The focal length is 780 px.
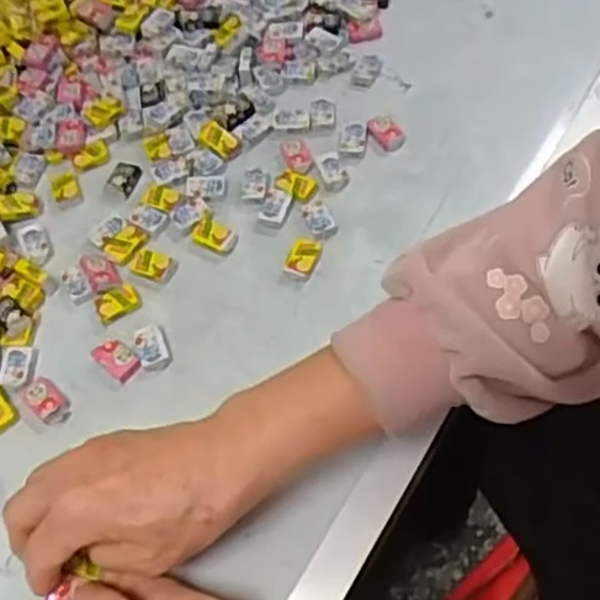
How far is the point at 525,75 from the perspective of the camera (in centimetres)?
58.0

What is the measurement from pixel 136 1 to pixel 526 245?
40.4 centimetres

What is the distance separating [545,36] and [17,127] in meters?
0.398

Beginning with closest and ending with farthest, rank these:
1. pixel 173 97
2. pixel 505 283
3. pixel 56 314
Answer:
pixel 505 283 < pixel 56 314 < pixel 173 97

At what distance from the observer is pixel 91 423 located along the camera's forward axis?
45.9 centimetres

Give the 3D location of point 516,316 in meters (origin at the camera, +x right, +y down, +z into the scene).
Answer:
(0.097, 0.007, 0.345)

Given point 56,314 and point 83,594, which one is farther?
point 56,314

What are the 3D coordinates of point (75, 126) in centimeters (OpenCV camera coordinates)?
(-15.9, -12.4, 56.2)

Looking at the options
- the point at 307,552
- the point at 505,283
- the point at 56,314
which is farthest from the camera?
the point at 56,314

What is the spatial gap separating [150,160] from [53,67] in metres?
0.116

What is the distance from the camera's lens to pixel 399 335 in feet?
1.166

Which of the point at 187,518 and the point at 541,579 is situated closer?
the point at 187,518

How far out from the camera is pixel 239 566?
404 mm

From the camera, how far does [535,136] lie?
541mm

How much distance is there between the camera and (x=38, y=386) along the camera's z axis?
0.467 metres

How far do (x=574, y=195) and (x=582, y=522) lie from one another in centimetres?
26.4

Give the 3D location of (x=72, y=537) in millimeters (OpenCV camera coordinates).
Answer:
(-101, 106, 353)

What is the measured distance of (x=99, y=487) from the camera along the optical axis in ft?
1.159

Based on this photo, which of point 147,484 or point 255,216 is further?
point 255,216

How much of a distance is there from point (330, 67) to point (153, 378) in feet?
0.884

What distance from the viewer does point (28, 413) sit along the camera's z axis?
462 millimetres

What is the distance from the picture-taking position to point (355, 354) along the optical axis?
363 millimetres

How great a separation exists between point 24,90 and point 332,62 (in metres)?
0.224
